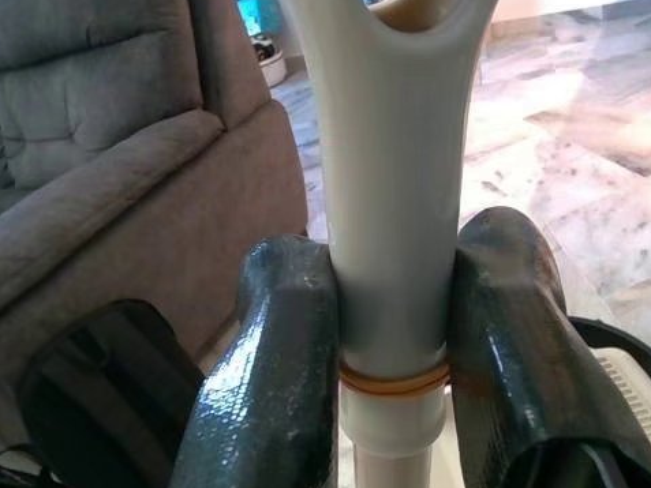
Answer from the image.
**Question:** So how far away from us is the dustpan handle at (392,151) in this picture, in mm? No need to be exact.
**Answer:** 71 mm

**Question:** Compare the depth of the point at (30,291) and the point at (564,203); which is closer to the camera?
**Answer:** The point at (30,291)

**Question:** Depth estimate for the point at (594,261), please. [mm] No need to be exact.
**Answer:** 1197 mm

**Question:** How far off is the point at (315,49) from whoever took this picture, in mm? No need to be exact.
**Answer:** 66 mm

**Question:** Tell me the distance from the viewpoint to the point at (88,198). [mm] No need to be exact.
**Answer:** 980 mm

